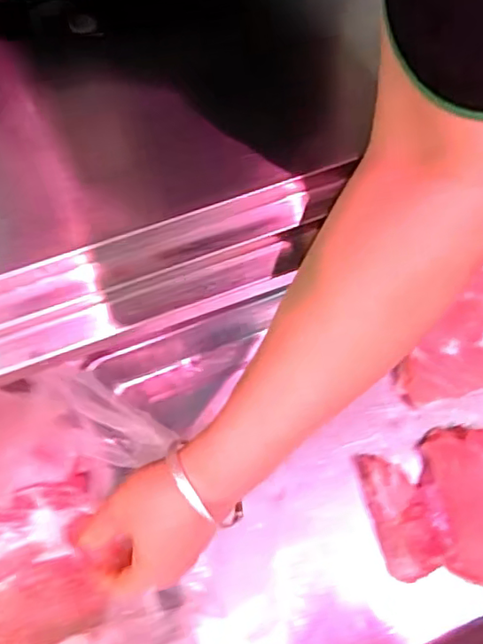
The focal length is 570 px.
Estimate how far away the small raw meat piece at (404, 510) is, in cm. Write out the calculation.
Edges: (368, 454), (413, 582)
Physical size ≈ 12.7 cm
Size in pixels = √((413 - 368)² + (582 - 454)²) = 136 px
Distance from the camera = focal length × physical size / size in pixels = 570 × 12.7 / 136 = 53.2 cm
